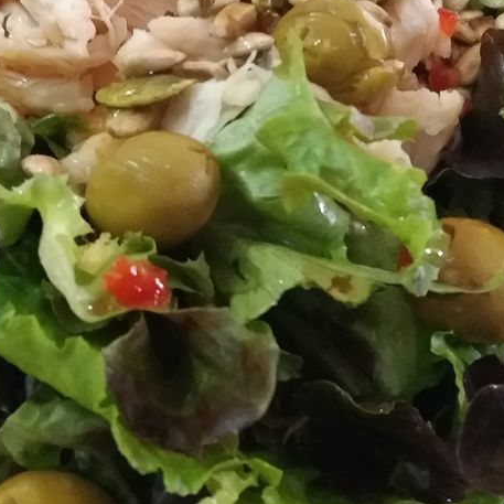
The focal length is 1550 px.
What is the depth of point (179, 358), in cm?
23.8
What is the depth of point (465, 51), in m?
0.289
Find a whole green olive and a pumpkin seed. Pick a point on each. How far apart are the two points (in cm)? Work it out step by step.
Whole green olive: pixel (154, 186), depth ≈ 24.0 cm
Pumpkin seed: pixel (141, 90), depth ≈ 26.4 cm
Difference across the image ≈ 1.6 cm
Depth difference = 26.4 - 24.0 = 2.4 cm
Distance = √(difference across the image² + depth difference²) = √(1.6² + 2.4²) = 2.9 cm
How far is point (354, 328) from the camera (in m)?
0.247
